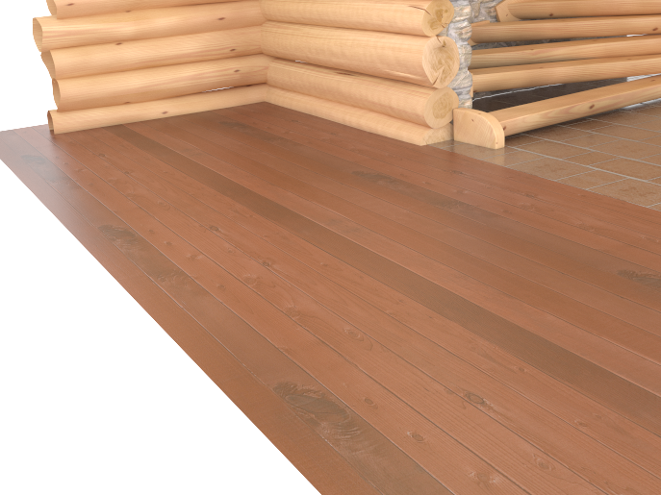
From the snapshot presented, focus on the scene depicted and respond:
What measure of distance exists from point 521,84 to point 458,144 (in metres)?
1.09

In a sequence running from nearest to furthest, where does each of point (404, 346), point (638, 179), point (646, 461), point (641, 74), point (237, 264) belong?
1. point (646, 461)
2. point (404, 346)
3. point (237, 264)
4. point (638, 179)
5. point (641, 74)

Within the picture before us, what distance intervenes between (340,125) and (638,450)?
5.71 m

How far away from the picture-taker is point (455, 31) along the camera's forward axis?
7066 millimetres

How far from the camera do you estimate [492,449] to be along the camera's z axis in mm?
2920

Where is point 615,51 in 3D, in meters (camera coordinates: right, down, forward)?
(2.77, -1.91, 8.26)

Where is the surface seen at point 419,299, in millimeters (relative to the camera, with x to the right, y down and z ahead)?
(438, 254, 4164)

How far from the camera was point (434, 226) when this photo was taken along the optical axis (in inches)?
204

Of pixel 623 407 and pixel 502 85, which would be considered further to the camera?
pixel 502 85

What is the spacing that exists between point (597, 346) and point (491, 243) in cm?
135

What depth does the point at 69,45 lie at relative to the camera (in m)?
8.58

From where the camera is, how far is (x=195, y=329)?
403cm

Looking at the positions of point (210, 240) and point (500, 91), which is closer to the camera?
point (210, 240)

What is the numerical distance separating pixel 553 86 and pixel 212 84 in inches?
147

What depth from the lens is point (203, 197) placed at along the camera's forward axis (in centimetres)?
614

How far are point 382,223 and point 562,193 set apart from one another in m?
1.27

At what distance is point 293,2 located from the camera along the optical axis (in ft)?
28.5

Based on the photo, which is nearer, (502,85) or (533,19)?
(502,85)

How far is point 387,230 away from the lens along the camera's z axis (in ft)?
17.0

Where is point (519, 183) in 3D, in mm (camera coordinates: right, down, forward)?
(1315, -449, 5925)

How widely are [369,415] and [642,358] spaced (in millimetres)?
1163

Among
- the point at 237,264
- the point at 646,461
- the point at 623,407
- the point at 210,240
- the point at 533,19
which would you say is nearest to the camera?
the point at 646,461

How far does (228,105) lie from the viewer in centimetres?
948
